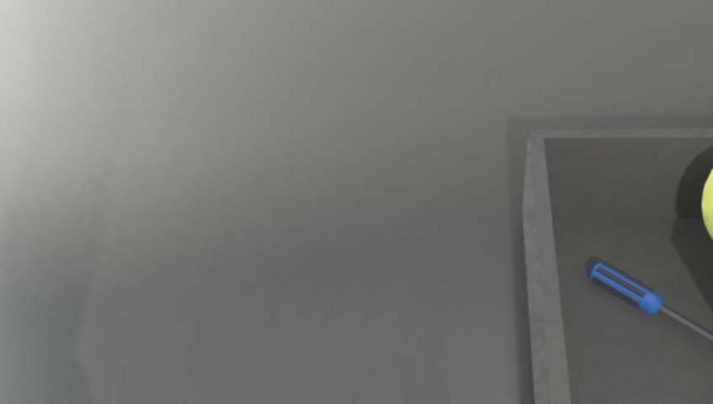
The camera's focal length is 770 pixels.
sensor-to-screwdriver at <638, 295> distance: 48 cm
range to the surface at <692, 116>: 63 cm
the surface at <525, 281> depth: 52 cm
